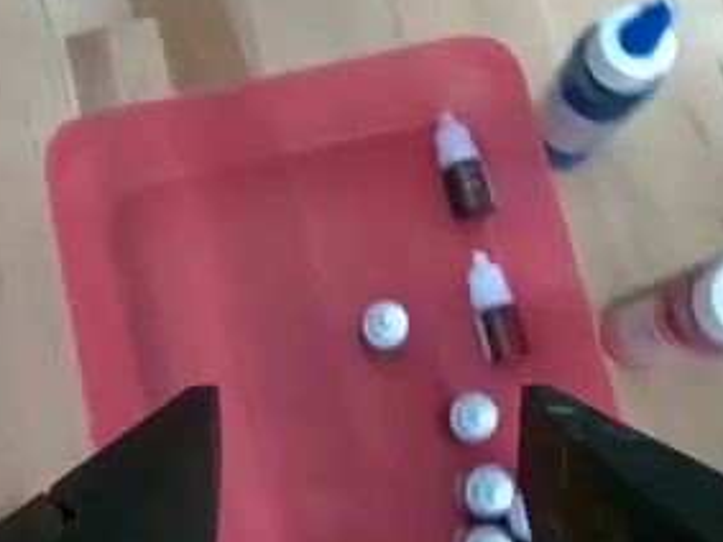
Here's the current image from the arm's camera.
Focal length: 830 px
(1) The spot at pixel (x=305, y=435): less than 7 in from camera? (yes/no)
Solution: No
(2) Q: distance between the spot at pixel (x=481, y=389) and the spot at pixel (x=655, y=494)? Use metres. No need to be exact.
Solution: Approximately 0.29 m
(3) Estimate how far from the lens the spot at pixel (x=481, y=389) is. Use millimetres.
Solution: Approximately 365 mm
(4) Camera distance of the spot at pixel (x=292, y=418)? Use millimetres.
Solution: Approximately 358 mm
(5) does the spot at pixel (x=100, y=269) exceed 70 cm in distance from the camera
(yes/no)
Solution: No
